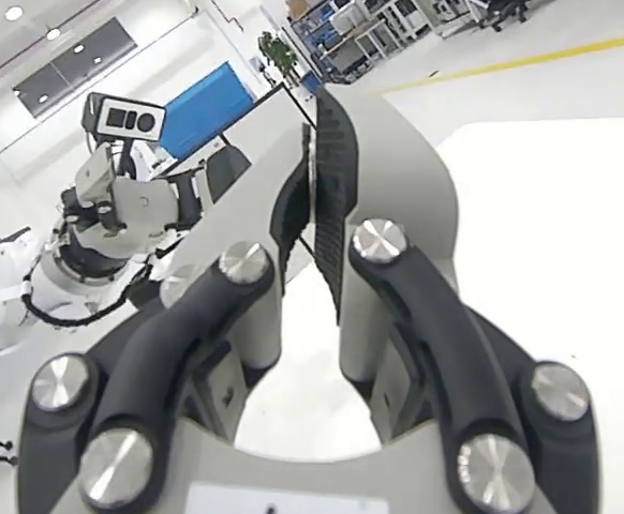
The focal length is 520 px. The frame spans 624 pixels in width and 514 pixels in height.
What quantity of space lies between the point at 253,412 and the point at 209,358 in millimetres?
486

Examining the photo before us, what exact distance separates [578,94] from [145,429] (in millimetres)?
2594

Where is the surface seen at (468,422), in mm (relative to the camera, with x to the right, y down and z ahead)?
(19, 19, 70)

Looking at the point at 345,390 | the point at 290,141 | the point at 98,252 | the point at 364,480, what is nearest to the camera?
the point at 364,480

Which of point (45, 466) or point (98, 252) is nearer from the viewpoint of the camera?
point (45, 466)

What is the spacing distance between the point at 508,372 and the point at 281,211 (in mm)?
48

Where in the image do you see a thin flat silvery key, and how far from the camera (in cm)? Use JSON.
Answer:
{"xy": [307, 181], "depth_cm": 11.6}

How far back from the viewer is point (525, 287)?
15.85 inches

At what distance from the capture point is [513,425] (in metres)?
0.070

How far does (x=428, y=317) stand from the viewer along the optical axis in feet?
0.266

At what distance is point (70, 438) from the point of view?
0.071 metres

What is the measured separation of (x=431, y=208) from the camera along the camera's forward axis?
0.100m

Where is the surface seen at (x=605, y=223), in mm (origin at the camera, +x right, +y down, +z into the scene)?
(216, -25, 389)

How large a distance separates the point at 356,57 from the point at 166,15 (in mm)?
2388

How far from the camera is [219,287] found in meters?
0.087

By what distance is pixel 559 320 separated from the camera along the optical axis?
1.173 ft

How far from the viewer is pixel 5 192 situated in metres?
5.809

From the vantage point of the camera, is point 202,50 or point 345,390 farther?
point 202,50
